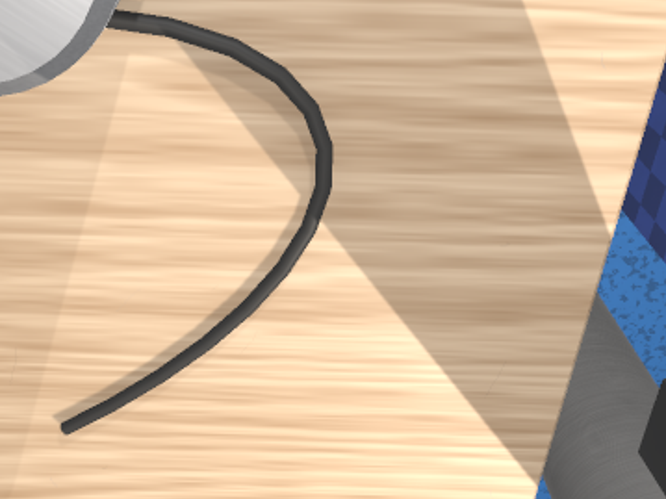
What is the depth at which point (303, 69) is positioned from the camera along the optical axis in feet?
0.981

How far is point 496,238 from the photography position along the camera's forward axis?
33.9 centimetres

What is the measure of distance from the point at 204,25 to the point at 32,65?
0.128 meters

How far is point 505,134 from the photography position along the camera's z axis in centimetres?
31.8

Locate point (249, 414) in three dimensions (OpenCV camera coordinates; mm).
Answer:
(-37, 74, 374)

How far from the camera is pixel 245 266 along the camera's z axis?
1.102ft

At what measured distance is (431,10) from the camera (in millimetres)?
293

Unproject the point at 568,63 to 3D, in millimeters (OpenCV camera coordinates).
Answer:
(81, -64, 307)

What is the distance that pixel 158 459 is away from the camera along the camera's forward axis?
1.258 ft

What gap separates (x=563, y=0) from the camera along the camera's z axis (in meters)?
0.296

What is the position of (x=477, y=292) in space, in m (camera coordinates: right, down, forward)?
(0.058, 0.018, 0.351)

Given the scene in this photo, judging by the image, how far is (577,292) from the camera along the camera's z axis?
35.5 centimetres

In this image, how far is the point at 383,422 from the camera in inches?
15.03
